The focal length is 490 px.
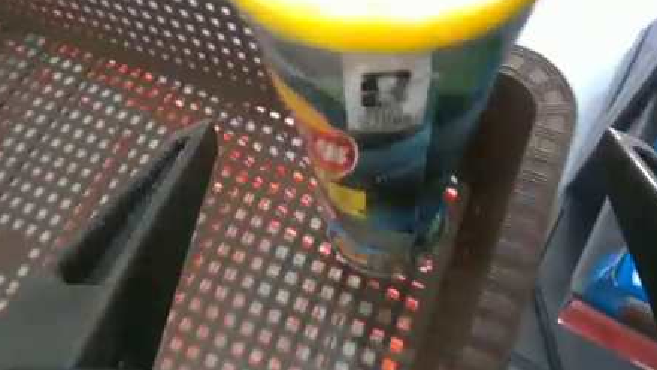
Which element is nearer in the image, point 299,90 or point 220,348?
point 299,90

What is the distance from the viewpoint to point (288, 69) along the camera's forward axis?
9.5 cm

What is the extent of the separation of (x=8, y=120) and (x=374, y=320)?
0.29 meters

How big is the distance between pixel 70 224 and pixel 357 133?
0.882ft

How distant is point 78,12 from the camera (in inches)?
13.35

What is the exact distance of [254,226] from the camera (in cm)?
29.9

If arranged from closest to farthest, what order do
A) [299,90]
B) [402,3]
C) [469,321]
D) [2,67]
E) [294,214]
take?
[402,3] → [299,90] → [469,321] → [294,214] → [2,67]

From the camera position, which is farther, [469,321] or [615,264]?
[615,264]

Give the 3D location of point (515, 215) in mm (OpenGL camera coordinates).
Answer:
(77, -13, -194)

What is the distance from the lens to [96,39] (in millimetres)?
352

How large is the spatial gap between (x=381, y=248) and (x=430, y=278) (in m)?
0.10

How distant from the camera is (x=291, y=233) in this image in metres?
0.29

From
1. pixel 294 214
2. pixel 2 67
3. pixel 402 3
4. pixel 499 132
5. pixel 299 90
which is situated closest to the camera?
pixel 402 3

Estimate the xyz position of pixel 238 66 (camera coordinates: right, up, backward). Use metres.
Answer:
(-0.056, 0.074, -0.308)

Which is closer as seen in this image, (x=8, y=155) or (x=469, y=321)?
(x=469, y=321)

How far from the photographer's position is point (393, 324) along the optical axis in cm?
26.8

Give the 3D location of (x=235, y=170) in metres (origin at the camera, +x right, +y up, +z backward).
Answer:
(-0.058, 0.009, -0.314)

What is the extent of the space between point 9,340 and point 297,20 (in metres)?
0.06

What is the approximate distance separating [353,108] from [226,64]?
23.4 centimetres

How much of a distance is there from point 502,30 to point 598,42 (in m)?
1.32

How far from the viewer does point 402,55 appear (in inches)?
3.28

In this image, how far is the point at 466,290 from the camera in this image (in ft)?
0.69

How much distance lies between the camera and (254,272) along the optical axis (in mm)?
289
